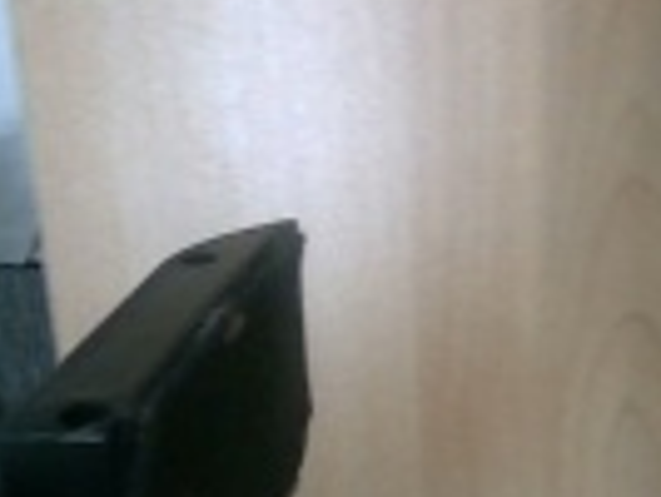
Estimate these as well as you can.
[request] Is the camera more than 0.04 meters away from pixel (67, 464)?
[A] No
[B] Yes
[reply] B
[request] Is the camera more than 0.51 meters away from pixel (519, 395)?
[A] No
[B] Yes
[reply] A
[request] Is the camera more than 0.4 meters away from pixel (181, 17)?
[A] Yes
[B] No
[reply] B
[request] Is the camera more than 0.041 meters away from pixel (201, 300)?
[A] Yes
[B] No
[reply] A
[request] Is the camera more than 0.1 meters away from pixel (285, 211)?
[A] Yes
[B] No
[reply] A
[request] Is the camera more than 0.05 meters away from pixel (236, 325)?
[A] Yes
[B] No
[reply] A
